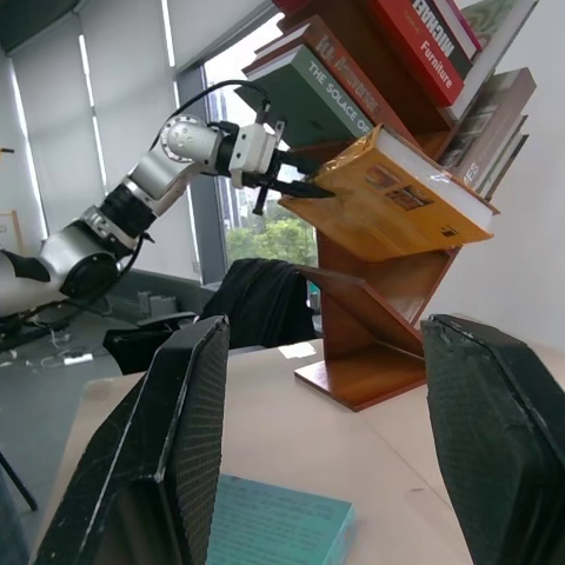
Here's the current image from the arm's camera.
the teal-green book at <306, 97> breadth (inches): 5
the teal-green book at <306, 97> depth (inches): 21
